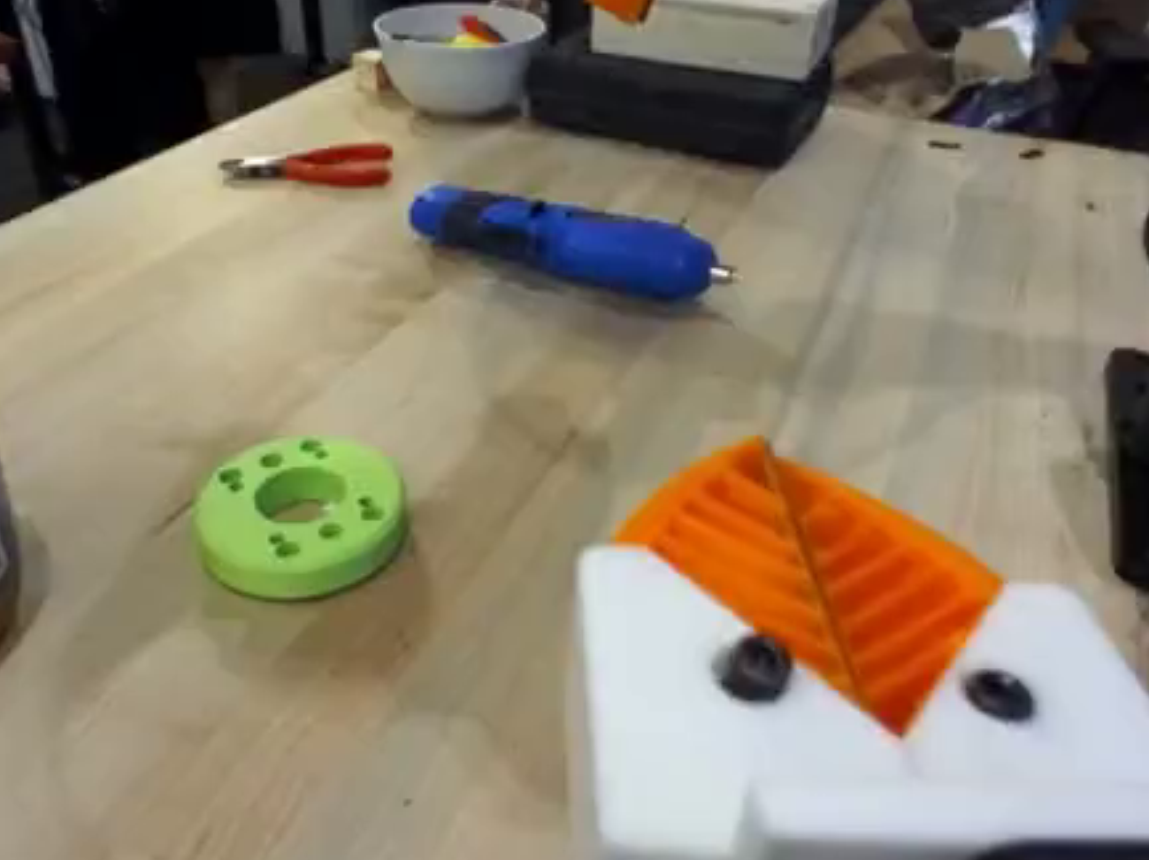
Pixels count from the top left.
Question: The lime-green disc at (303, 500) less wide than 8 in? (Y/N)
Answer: Y.

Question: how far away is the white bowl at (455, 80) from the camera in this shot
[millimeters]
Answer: Approximately 826 mm.

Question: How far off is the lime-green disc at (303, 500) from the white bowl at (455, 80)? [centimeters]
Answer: Approximately 51.7 cm.

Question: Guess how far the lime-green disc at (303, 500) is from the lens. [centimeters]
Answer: Approximately 43.2 cm.

